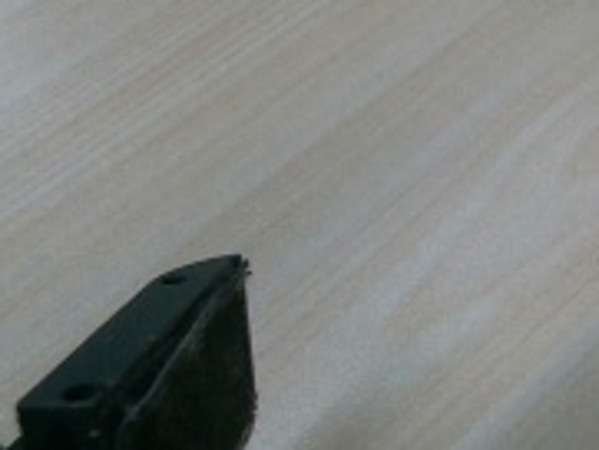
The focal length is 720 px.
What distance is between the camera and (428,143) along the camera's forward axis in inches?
5.96

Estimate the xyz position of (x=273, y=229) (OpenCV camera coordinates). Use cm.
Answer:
(-0.4, 0.1, 14.6)

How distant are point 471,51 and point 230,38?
0.06 metres

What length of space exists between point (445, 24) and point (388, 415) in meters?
0.09

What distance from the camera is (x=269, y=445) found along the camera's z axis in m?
0.12

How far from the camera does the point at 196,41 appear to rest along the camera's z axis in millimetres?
176

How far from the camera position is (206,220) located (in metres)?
0.15

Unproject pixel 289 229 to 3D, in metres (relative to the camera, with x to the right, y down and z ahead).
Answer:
(-0.001, 0.001, 0.145)

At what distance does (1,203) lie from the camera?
0.522 feet

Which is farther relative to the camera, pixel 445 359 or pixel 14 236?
pixel 14 236

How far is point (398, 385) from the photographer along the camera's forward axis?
0.413 feet

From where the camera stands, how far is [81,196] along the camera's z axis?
0.16 metres

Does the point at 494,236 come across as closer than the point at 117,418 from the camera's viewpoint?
No

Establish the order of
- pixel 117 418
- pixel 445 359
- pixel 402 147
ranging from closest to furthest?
1. pixel 117 418
2. pixel 445 359
3. pixel 402 147

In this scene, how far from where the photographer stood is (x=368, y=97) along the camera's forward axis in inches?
6.29

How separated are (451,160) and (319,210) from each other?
29mm

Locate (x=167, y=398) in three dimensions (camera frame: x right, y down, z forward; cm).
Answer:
(-1.3, 1.7, 7.5)

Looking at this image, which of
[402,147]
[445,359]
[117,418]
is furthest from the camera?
[402,147]

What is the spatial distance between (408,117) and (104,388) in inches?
4.05

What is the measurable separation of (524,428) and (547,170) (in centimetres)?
5.5

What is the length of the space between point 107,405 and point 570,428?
0.268ft

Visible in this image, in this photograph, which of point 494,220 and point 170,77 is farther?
point 170,77

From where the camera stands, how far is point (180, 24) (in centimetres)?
17.9
